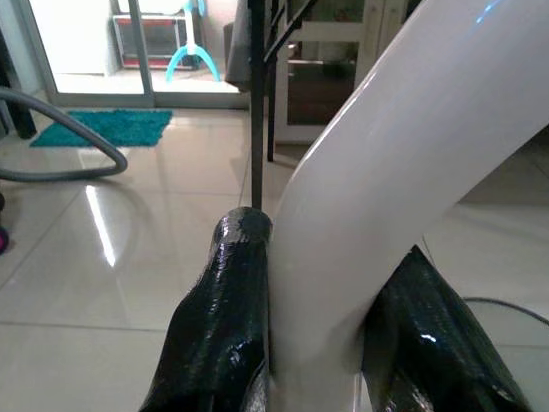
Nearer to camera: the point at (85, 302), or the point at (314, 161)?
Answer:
The point at (314, 161).
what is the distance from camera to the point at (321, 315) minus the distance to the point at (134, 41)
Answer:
Around -148.0cm.
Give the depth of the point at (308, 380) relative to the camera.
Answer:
Around 7.7cm.
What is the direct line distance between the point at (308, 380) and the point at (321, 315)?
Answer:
Around 1.8cm.
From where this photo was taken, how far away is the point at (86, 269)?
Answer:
Around 93.9cm.
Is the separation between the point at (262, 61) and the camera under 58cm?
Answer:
No.
